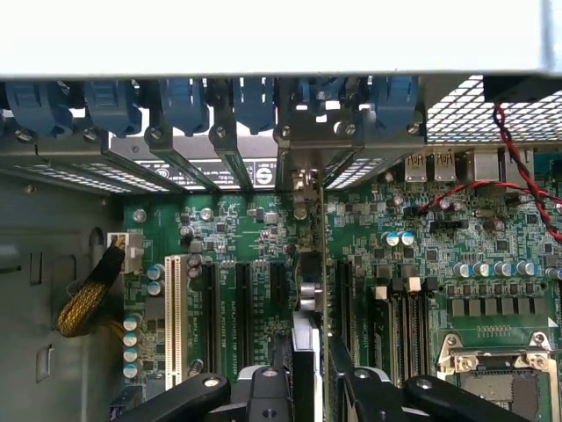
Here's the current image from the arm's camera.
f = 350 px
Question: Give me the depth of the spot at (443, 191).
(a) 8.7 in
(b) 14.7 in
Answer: (a) 8.7 in

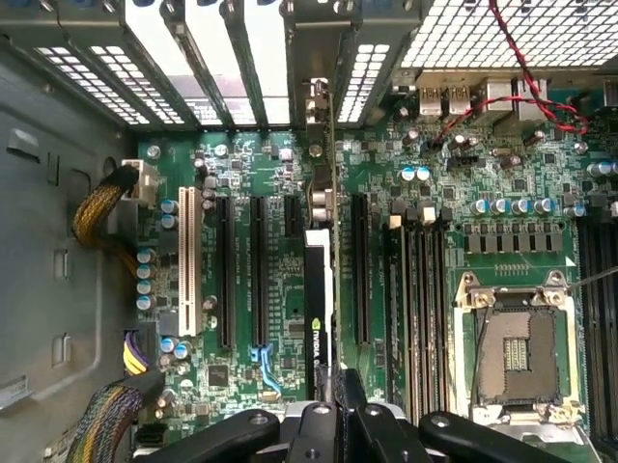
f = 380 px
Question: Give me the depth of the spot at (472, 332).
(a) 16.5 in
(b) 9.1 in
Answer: (b) 9.1 in

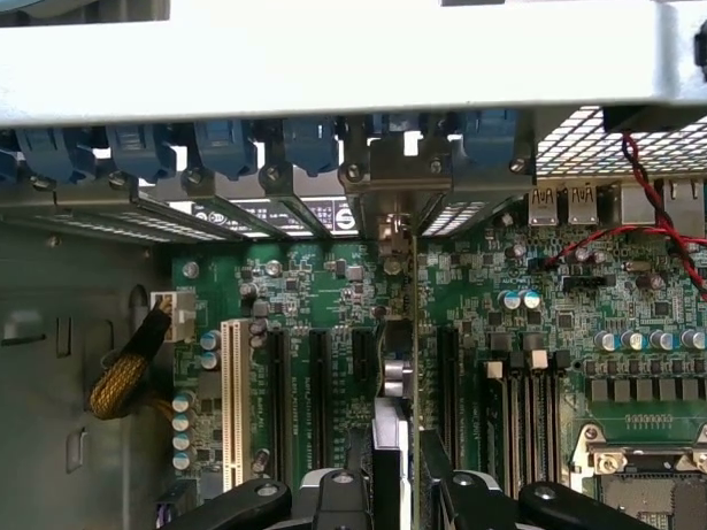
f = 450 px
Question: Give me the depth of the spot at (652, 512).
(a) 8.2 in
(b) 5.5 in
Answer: (a) 8.2 in

